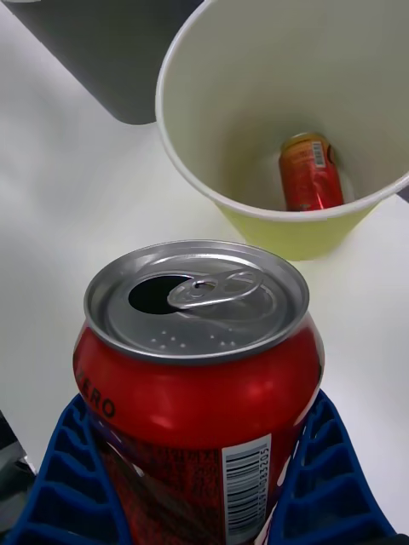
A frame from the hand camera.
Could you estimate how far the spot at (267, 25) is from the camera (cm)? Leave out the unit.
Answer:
28.4
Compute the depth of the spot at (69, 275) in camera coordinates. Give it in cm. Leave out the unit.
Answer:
52.2
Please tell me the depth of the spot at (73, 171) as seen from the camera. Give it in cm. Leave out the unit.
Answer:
57.3
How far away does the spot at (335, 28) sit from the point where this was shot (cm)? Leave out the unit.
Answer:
28.2
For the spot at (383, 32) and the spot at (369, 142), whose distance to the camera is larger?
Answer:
spot at (369, 142)
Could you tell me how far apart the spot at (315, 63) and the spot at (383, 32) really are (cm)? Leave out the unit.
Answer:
6.3
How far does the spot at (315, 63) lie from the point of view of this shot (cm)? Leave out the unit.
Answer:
31.8
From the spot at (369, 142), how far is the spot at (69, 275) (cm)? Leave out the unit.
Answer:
44.2
